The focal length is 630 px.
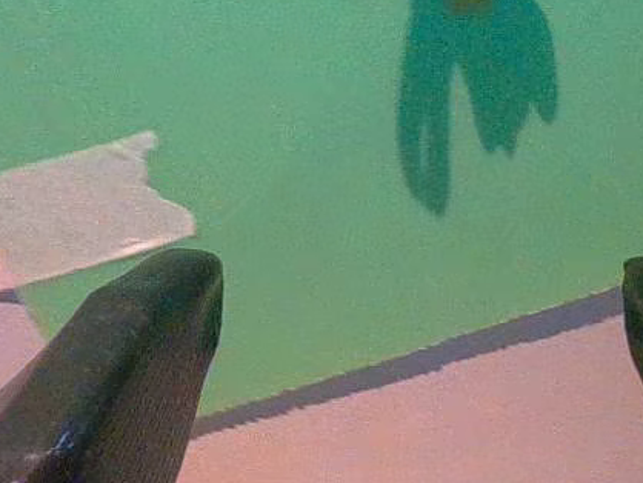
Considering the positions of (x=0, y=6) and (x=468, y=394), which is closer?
(x=0, y=6)

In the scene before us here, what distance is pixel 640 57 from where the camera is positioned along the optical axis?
0.247m

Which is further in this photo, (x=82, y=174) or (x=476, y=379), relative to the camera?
(x=476, y=379)

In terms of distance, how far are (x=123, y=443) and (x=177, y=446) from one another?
0.019 m

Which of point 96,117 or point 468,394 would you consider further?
point 468,394

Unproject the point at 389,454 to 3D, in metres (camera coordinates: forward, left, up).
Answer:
(0.331, -0.036, -0.112)

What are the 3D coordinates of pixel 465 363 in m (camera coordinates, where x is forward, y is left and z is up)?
(0.309, -0.072, -0.061)

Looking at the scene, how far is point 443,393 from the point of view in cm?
31.7

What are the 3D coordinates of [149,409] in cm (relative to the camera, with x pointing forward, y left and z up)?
(7.3, 1.9, -1.9)

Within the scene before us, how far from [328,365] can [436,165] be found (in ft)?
0.350

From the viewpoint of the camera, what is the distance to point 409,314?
0.943ft

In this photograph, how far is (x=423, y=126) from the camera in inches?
9.55

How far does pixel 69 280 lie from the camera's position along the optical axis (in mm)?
252

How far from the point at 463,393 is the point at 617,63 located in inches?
6.89

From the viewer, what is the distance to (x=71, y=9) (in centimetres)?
20.5

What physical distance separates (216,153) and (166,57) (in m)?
0.038

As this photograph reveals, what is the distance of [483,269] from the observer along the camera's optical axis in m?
0.284

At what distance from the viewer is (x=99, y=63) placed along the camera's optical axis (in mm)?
215

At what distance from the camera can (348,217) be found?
258mm

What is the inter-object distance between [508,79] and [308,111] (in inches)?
3.11

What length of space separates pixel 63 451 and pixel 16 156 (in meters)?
0.192
